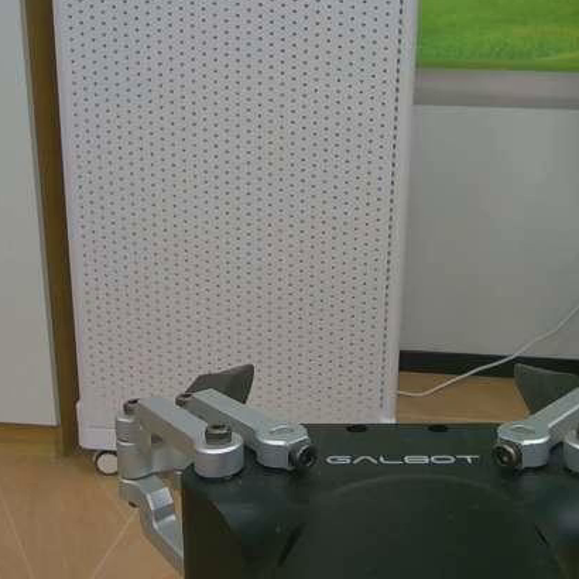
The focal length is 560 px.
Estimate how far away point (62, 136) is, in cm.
86.9
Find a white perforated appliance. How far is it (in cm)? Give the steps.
Location: (235, 154)
Edge pixels: (65, 171), (406, 171)
Size in pixels = 406 - 65 = 341 px
Real size ≈ 53.9 cm
Distance = focal length · real size / size in pixels = 560 · 53.9 / 341 = 88.5 cm
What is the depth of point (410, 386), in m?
1.378
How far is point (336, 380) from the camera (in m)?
0.918
